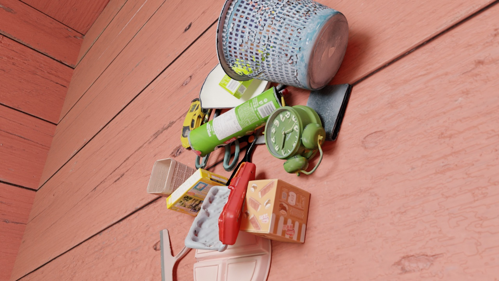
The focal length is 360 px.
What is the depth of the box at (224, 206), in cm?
70.6
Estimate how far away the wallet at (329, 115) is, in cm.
71.0
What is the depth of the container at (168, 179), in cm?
92.9
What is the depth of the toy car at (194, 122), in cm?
105.6
